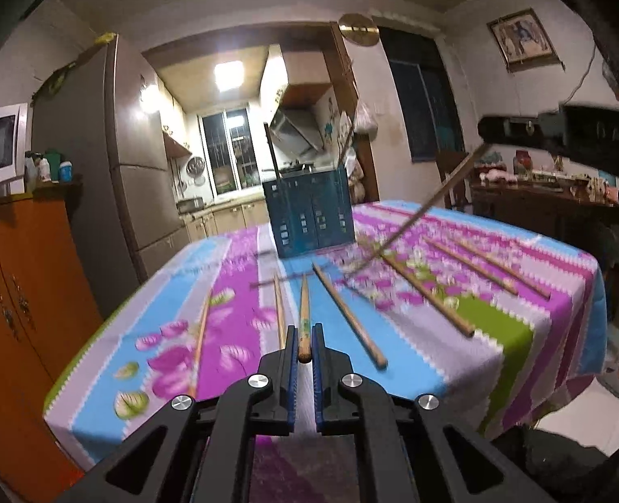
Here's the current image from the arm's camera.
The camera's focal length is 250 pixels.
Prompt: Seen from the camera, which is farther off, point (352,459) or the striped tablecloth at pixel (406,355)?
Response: The striped tablecloth at pixel (406,355)

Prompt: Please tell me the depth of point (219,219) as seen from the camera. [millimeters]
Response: Around 3114 mm

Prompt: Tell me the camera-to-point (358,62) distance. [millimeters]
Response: Around 1457 mm

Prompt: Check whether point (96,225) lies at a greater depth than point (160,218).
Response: Nope

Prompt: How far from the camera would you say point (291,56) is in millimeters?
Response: Around 1588 mm

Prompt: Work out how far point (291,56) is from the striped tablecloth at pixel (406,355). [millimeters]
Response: Around 2206 mm

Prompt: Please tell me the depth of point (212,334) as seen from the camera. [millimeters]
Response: Around 239 mm

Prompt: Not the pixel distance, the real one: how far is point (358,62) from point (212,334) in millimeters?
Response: Around 1993 mm

